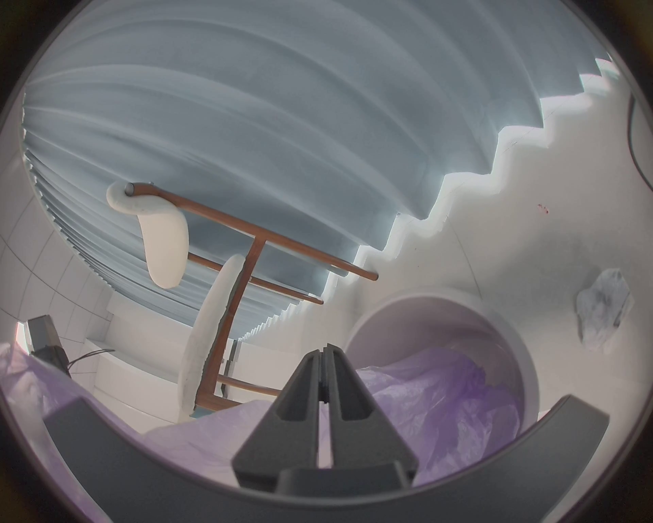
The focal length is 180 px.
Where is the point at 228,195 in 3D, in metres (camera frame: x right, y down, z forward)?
(-0.319, -0.219, 0.513)

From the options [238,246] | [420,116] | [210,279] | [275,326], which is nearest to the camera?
[420,116]

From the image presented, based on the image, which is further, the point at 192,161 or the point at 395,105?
the point at 192,161

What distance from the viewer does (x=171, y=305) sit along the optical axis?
5.485 ft

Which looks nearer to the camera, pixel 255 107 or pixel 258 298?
pixel 255 107

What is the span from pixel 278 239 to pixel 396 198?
35.4cm

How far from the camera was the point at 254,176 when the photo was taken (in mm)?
409

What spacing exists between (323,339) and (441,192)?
0.741m

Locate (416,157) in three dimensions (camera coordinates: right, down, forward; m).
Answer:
(0.254, -0.296, 0.421)

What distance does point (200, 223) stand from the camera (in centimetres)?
53.4

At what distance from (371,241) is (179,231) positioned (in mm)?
603

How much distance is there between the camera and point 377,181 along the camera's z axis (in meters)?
0.439

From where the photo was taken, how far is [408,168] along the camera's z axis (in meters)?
0.438

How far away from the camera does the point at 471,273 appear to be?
35.7 centimetres

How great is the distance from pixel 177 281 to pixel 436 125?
92.8 centimetres

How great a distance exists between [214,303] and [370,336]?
28.2cm

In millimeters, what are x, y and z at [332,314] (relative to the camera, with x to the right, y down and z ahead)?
(30, 234, 769)

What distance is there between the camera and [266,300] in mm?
1074

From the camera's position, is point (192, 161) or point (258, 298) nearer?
point (192, 161)

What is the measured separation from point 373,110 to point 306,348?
0.958 metres

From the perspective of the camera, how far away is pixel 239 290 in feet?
1.283

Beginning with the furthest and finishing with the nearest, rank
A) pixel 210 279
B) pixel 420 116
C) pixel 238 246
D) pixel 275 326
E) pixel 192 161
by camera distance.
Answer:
1. pixel 275 326
2. pixel 210 279
3. pixel 238 246
4. pixel 192 161
5. pixel 420 116

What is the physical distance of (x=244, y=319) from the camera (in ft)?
5.007
